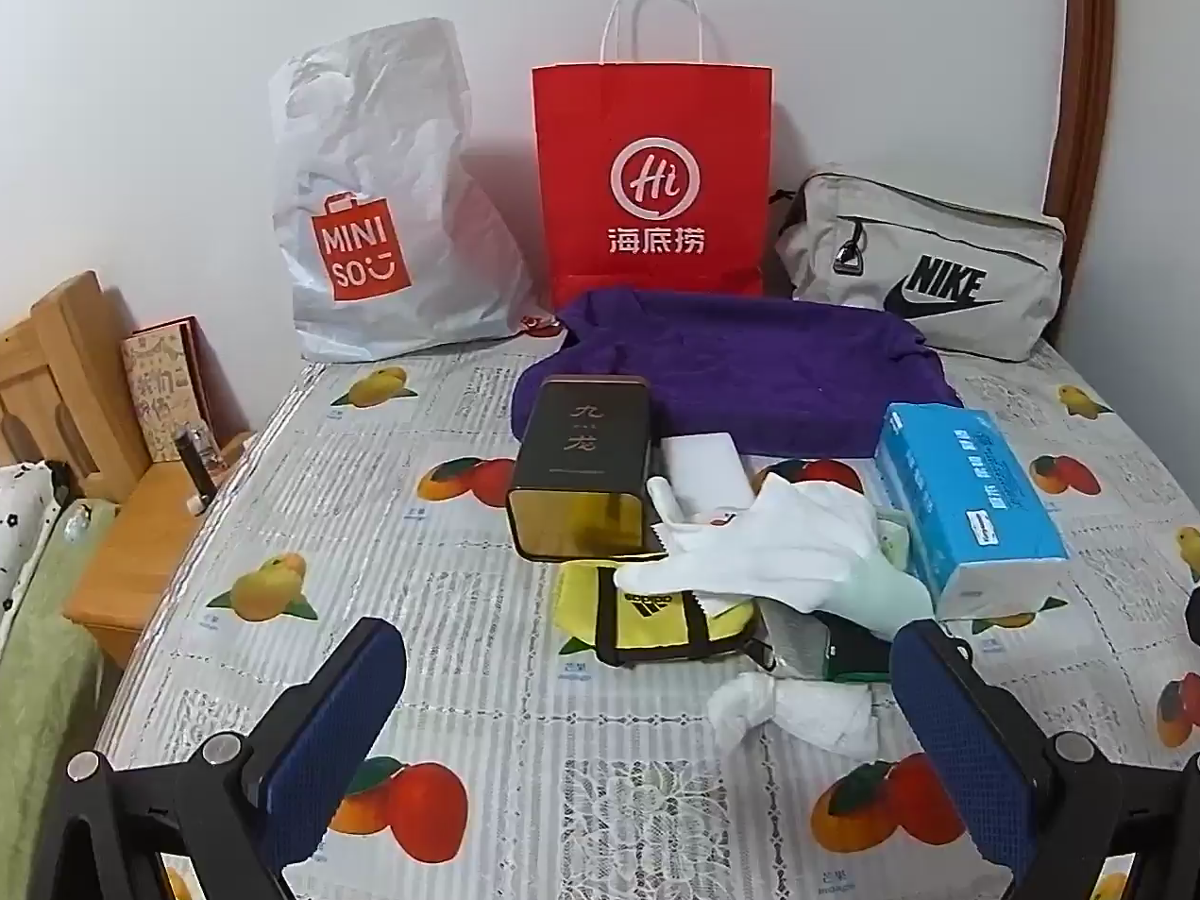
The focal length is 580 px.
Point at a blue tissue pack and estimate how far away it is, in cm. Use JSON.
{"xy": [987, 553], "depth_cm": 28.4}
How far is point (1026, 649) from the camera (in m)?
0.288
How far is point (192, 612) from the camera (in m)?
0.295
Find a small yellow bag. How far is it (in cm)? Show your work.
Position in the image: (619, 626)
Endpoints: (551, 612), (755, 612)
Span in the image = 755 − 551 = 204 px
Real span ≈ 10.6 cm
Depth = focal length × real span ÷ span in the image = 580 × 10.6 ÷ 204 = 30.1 cm
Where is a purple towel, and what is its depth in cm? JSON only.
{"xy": [802, 379], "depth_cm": 51.4}
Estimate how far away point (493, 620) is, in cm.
32.0
